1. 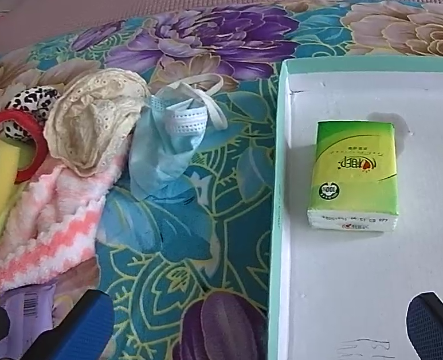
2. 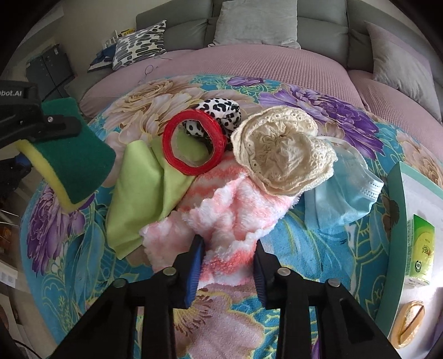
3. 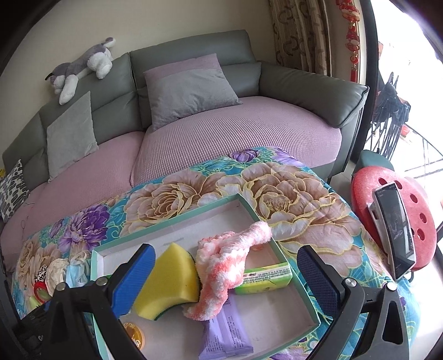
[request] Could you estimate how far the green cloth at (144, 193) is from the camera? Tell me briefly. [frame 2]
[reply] 5 inches.
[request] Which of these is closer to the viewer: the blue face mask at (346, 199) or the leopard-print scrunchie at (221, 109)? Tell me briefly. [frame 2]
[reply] It looks like the blue face mask is nearer.
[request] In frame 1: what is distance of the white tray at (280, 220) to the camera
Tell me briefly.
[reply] It's about 7 inches away.
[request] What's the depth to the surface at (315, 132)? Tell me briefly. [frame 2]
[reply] 5 inches, roughly.
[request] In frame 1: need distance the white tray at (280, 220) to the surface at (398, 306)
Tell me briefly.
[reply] The distance is about 3 inches.
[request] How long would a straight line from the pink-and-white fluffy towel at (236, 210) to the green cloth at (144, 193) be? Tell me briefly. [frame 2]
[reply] Estimated: 3 inches.
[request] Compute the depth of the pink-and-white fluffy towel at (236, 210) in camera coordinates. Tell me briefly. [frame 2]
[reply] About 4 inches from the camera.
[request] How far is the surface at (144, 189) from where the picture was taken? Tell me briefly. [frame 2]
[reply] Roughly 5 inches from the viewpoint.
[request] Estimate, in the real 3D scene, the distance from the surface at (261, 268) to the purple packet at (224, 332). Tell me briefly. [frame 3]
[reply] 3 inches or so.
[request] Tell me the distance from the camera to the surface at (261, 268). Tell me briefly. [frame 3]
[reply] Roughly 7 inches.
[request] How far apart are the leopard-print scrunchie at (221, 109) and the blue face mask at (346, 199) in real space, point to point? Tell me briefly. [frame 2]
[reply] 5 inches
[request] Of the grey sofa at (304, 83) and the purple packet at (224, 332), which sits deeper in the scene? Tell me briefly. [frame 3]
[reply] That would be the grey sofa.
